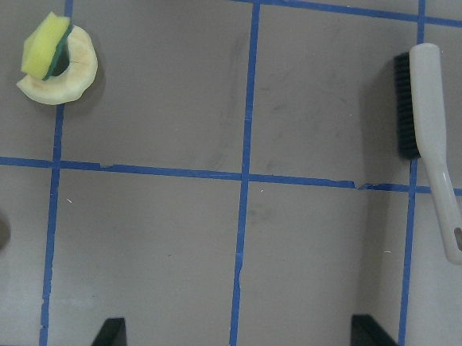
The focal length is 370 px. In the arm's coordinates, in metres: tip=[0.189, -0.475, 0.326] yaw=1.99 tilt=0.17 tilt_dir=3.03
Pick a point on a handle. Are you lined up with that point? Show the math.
Handle: at (443, 195)
Going straight down, the gripper lands at: (198, 249)
Offset right in the picture ≈ 0.297 m
Offset up in the picture ≈ 0.064 m
Picture right, in the arm's axes = (cos(yaw), sin(yaw)) = (cos(1.99), sin(1.99)) = (-0.407, 0.913)
Picture up, in the arm's axes = (-sin(yaw), cos(yaw)) = (-0.913, -0.407)
Move = offset right · picture right + offset up · picture up = 0.297 · (-0.407, 0.913) + 0.064 · (-0.913, -0.407) = (-0.179, 0.245) m
Goal = tip + move = (0.189, -0.475) + (-0.179, 0.245) = (0.010, -0.230) m
Length of the move = √((-0.179)² + 0.245²) = 0.303 m
Lined up (within 0.02 m)? 0.303 ≥ 0.02, so no
